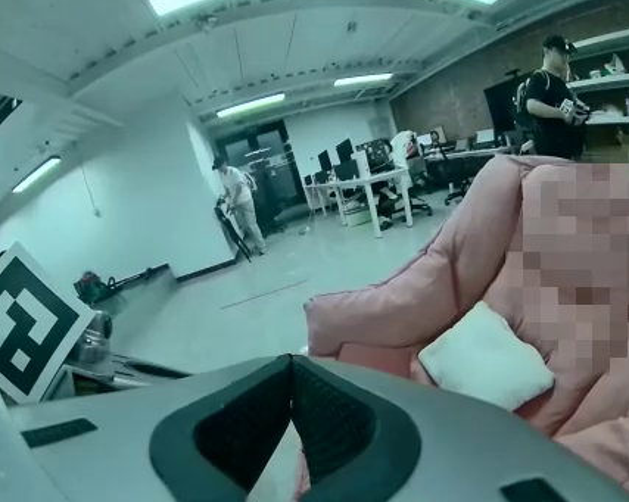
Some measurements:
Is pixel <382, 228> further back in the scene than the cushion near <486, 356>?
A) Yes B) No
A
Is pixel <170, 311> further back in the scene than pixel <131, 270>?
A) No B) Yes
A
Is pixel <214, 131> further back in the scene than pixel <439, 214>?
A) Yes B) No
A
how far away is pixel <139, 178> from the camera in this shot
A) 381 cm B) 266 cm C) 186 cm D) 544 cm
B
What's the as-the-crow-flies distance from pixel <164, 103> to the cushion near <486, 356>?
A) 849 cm B) 3645 cm C) 1759 cm D) 410 cm
D
Camera-to-pixel <164, 103> range?
A) 524 cm B) 120 cm C) 250 cm
C
